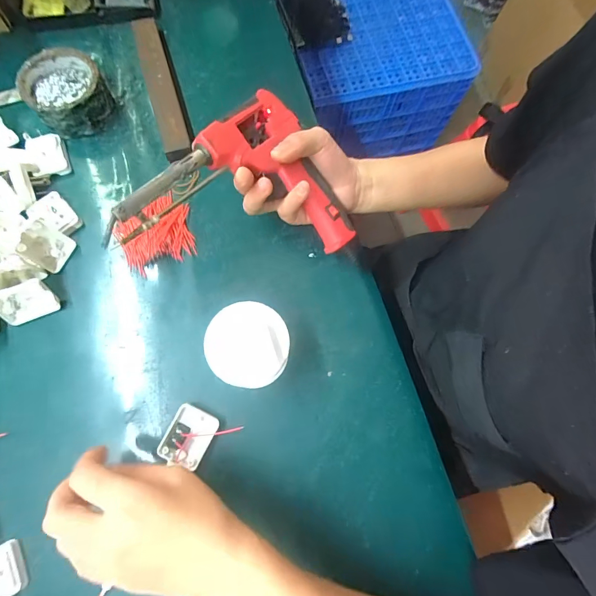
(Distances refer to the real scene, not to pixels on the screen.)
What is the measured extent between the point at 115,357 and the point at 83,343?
34 mm

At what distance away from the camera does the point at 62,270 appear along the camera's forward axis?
1.167 feet

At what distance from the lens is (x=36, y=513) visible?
0.298m

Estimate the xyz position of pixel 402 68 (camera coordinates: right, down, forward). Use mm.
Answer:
(256, -570, 901)

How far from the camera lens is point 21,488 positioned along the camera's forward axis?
0.300 meters

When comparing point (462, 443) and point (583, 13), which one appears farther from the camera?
point (583, 13)

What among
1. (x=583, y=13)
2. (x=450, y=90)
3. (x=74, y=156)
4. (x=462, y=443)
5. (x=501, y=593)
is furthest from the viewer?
(x=583, y=13)

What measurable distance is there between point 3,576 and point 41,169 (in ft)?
1.226

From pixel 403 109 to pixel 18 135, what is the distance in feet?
2.875

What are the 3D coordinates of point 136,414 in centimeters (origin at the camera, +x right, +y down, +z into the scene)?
(-14.9, 10.7, 32.4)

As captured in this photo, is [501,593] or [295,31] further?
[295,31]

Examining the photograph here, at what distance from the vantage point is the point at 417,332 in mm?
440

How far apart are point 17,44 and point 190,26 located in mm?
216

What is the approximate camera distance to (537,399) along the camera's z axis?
23.7cm

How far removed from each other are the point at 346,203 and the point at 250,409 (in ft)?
0.710

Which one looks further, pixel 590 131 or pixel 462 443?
pixel 462 443

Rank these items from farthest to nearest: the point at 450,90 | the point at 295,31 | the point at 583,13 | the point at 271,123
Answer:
the point at 583,13 → the point at 450,90 → the point at 295,31 → the point at 271,123

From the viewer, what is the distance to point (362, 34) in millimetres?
921

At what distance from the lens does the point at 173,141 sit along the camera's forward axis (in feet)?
1.254

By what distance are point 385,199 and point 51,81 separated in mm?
381

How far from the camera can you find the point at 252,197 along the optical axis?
11.70 inches

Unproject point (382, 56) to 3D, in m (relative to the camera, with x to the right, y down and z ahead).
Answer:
(0.210, -0.605, 0.907)

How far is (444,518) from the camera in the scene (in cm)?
31.5
